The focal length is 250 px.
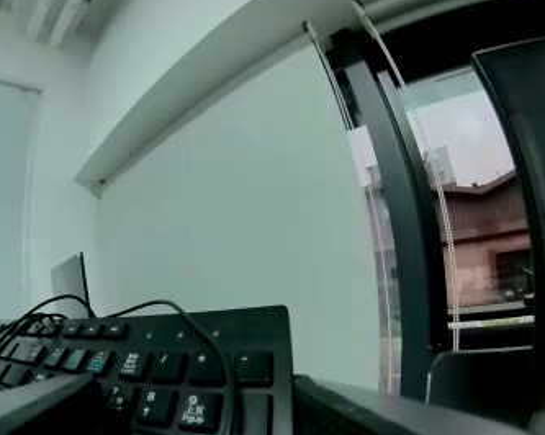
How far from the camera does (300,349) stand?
1.735 ft

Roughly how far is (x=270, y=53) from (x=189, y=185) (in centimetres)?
47.6

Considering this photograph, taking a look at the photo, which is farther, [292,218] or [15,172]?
[15,172]

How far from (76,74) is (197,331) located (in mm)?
1939

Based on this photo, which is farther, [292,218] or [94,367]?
[292,218]

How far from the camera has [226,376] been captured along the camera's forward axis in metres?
0.089

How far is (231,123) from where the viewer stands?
0.723m

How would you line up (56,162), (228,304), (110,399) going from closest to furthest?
(110,399), (228,304), (56,162)

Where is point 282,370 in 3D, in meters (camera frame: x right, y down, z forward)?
(0.007, 0.064, 0.096)

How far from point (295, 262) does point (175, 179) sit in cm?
52.0

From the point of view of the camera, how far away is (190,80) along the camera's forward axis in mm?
732

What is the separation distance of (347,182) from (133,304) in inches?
35.97

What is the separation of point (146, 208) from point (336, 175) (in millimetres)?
722

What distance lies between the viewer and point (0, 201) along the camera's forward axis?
727 mm

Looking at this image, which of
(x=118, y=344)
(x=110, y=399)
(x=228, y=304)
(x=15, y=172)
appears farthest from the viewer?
(x=15, y=172)

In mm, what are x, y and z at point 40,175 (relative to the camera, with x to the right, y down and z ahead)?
(-1172, -270, 920)

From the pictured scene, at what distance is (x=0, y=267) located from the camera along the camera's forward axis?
66.3 cm

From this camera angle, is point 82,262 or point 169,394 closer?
point 169,394

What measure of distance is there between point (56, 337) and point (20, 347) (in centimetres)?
3.0

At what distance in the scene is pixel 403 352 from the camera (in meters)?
0.494

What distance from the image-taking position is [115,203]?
105.1cm

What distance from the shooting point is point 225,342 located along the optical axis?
10.3cm

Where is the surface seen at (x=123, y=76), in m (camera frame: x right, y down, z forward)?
(-0.591, -0.642, 0.879)
